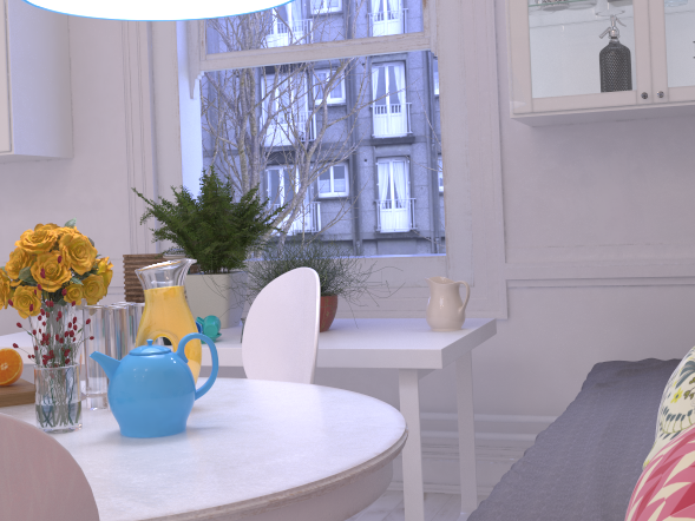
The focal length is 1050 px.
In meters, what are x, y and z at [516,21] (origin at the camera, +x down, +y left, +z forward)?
(-0.72, -0.51, 3.14)

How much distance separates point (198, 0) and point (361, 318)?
146 cm

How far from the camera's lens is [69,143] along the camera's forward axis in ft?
13.4

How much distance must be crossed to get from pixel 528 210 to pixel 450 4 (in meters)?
0.77

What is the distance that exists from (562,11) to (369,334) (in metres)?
1.11

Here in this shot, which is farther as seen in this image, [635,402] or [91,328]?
[635,402]

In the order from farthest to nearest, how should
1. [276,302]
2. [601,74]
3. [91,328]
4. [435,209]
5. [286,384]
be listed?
[435,209] > [601,74] > [276,302] > [286,384] > [91,328]

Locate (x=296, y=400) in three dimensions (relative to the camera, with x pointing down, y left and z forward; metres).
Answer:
(0.25, 0.09, 1.92)

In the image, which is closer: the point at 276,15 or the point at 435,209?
the point at 276,15

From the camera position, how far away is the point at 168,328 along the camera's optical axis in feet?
5.98

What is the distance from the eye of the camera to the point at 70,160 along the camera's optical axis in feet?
13.5

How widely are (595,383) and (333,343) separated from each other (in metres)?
0.70

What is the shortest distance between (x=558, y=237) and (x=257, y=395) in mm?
1807

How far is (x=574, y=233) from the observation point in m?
3.51

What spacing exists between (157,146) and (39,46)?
0.58 m

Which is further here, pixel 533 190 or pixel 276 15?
pixel 276 15

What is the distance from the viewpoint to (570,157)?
11.5ft

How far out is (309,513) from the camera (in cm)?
136

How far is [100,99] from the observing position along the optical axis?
405 cm

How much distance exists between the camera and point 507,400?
11.9ft

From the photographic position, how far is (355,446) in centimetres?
152

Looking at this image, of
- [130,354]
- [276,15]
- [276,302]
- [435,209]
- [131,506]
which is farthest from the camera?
[435,209]

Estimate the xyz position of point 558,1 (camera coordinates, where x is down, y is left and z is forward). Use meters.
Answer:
(-0.77, -0.63, 3.10)
